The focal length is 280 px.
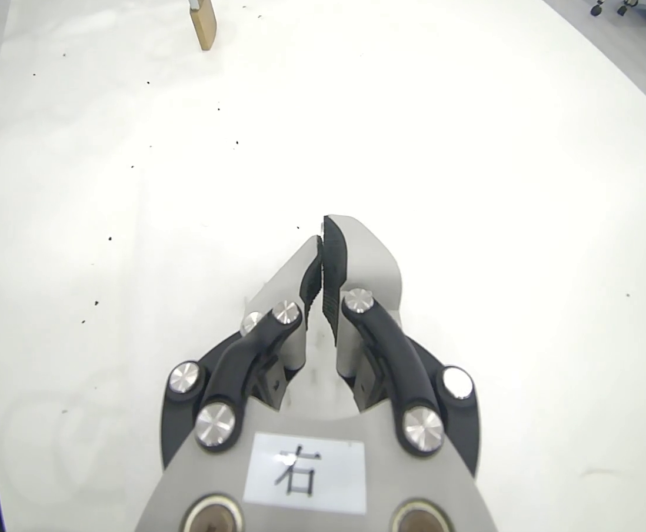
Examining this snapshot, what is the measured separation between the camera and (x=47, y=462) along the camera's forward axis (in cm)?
13.6

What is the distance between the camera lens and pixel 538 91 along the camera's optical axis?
23.5cm

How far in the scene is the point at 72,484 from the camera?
0.134 meters

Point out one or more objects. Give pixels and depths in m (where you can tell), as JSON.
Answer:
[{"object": "padlock", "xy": [202, 15], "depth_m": 0.198}, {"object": "white tabletop", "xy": [458, 114], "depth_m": 0.219}, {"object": "key", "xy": [322, 227]}]

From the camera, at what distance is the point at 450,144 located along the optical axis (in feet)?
0.686

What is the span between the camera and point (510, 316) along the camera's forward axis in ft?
0.570

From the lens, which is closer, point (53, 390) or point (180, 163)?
point (53, 390)

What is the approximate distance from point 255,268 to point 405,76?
0.683ft

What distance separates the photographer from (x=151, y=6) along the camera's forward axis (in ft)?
0.795

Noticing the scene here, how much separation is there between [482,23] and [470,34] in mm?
30

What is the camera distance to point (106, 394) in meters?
0.146

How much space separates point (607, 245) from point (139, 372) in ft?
1.011

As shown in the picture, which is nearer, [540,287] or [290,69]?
[540,287]

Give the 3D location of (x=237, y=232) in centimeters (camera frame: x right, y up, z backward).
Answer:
(-5.2, 2.2, -17.6)

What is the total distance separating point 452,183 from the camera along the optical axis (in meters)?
0.199

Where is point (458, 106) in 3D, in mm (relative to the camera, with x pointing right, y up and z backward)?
(114, 133, -222)

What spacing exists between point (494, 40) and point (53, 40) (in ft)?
1.461

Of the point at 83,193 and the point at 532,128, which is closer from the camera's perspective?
the point at 83,193
